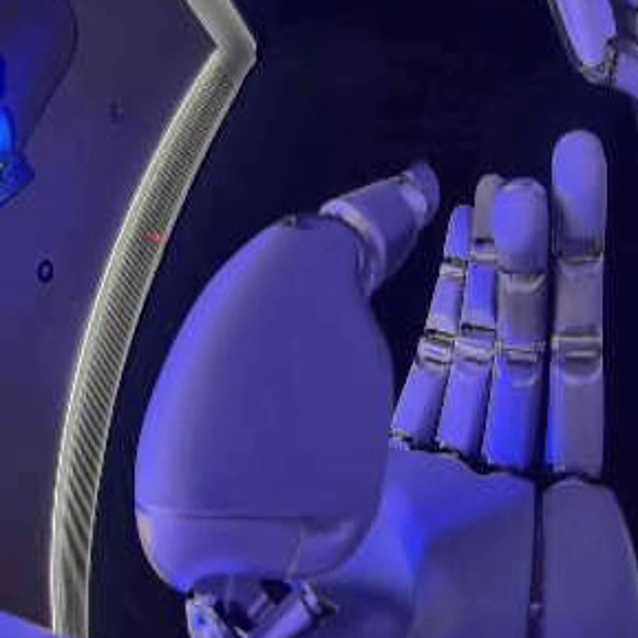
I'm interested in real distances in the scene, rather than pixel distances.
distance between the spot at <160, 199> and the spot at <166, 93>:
38.9cm
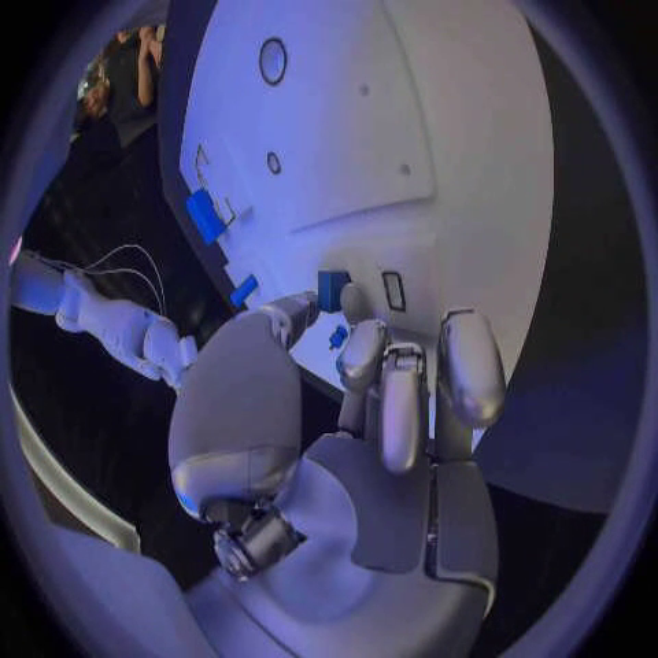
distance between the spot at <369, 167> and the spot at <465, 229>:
4.8cm
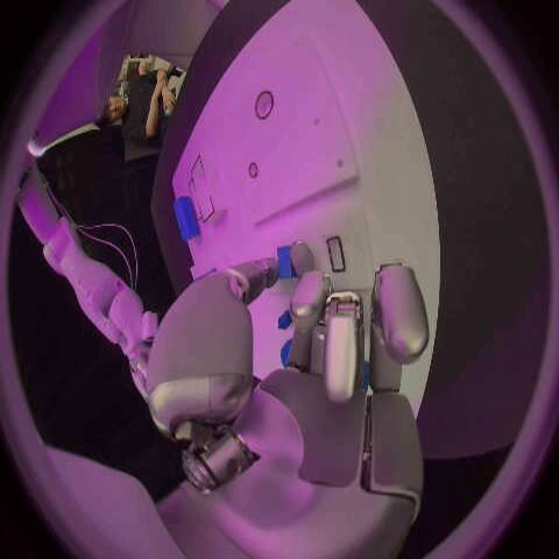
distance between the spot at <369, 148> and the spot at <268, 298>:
16.7cm
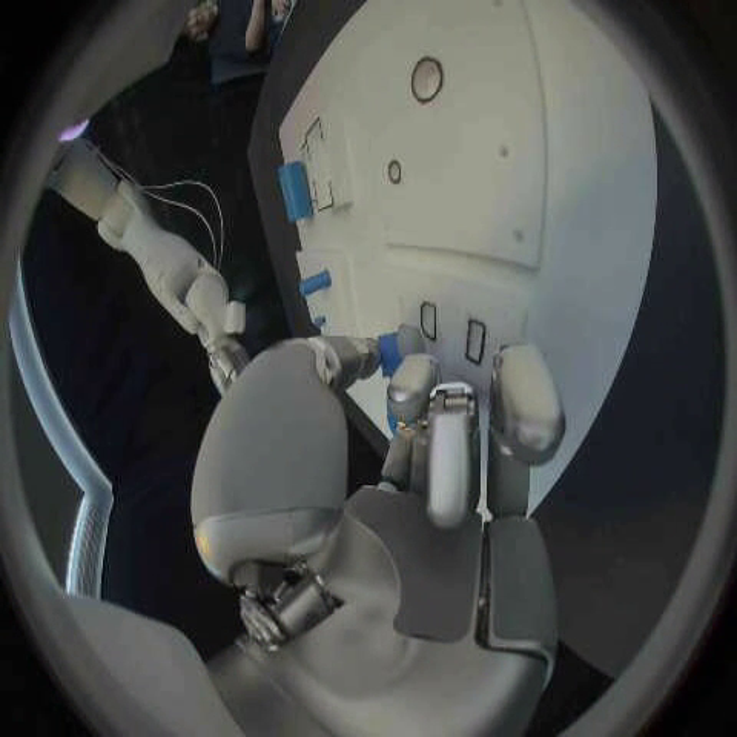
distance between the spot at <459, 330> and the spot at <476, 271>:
3.3cm
